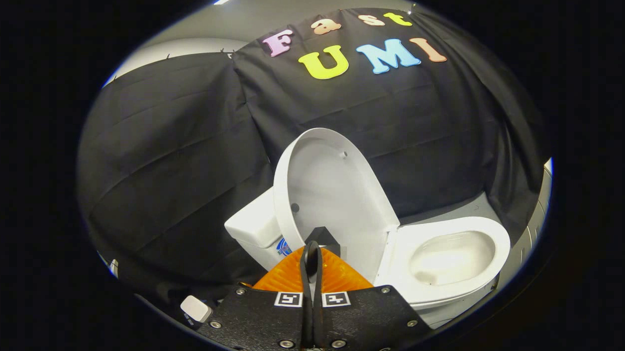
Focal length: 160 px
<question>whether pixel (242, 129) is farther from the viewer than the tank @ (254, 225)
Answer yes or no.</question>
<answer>yes</answer>
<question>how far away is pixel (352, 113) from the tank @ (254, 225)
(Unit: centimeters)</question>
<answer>93.4 cm</answer>
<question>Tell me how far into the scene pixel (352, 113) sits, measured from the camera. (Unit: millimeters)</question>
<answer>910 mm</answer>
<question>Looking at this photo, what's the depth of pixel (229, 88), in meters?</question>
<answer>0.933 m</answer>
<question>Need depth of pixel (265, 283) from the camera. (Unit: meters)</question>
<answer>0.081 m</answer>
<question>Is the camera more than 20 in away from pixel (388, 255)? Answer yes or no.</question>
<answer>no</answer>
